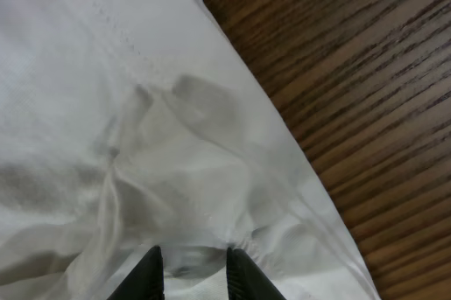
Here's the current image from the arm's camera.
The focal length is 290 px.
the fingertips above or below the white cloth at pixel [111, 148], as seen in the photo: below
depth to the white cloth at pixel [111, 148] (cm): 8.9
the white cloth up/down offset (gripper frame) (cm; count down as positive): -3.6
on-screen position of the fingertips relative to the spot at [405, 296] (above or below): above
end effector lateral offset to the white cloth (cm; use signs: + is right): -2.8
